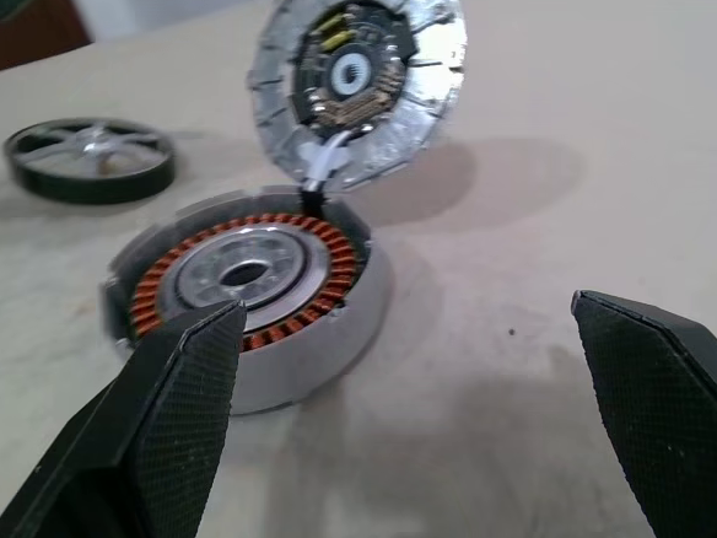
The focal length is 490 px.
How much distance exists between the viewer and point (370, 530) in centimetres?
11.4

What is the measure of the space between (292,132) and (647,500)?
17.0 cm

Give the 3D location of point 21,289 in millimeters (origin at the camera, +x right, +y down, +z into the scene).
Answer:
(-152, 9, 217)

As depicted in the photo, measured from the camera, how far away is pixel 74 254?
0.769ft

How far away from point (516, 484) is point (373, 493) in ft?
0.116

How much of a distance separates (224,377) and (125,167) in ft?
0.720

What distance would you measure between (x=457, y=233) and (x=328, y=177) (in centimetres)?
5.7

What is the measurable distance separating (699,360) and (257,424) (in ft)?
0.373

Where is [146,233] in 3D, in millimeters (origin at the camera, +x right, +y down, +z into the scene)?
(-81, -13, 185)

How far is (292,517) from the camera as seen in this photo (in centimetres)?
11.9

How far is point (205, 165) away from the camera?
293 mm

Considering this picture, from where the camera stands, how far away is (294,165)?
195mm

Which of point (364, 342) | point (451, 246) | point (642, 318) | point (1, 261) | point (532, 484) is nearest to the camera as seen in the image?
point (642, 318)

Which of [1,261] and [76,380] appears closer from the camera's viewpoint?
[76,380]

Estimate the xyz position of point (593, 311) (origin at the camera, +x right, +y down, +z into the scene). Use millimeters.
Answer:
(46, 8, 92)

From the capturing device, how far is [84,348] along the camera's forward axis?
0.588 ft

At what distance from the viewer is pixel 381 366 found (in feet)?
0.497

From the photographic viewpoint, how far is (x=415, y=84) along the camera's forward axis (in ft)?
0.570

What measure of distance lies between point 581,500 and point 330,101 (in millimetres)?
160

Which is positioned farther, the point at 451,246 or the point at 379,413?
the point at 451,246

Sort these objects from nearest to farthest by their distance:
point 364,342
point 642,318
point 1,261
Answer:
point 642,318 < point 364,342 < point 1,261

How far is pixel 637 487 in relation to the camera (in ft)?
0.254
